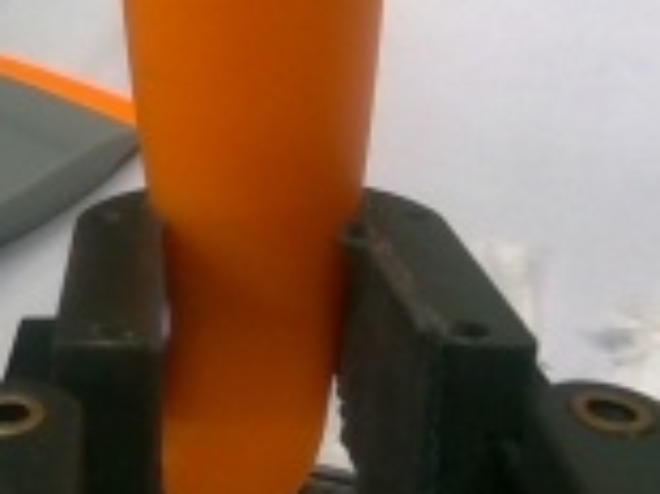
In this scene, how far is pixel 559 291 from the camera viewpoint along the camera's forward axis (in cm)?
28.9

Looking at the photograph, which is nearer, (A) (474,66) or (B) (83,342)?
(B) (83,342)

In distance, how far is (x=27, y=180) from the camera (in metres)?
0.429

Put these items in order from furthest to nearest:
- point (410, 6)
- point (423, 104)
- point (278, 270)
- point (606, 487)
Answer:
1. point (410, 6)
2. point (423, 104)
3. point (278, 270)
4. point (606, 487)

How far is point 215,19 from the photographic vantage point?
0.082 meters

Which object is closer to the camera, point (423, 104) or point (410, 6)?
point (423, 104)

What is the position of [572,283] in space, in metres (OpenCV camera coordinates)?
(0.070, 0.010, 0.290)

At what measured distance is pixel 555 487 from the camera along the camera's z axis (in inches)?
2.80

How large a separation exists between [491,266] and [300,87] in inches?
8.80

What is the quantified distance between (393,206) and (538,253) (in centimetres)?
20.1

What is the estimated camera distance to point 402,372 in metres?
0.084

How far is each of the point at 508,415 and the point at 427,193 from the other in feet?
0.840

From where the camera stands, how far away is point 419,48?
0.387 metres

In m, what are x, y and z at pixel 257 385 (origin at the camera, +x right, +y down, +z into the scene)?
(-0.008, 0.015, 0.103)

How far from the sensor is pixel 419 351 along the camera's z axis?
0.263ft

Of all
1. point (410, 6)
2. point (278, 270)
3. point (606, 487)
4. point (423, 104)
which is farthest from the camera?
point (410, 6)

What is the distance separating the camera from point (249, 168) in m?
0.089

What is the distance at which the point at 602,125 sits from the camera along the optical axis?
1.068 ft

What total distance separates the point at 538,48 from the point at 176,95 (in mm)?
295

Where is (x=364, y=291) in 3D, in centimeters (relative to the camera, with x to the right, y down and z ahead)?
(0.3, 0.4, 9.5)

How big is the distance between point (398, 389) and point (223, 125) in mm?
29

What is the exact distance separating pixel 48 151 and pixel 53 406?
15.30 inches

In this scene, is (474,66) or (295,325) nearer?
(295,325)
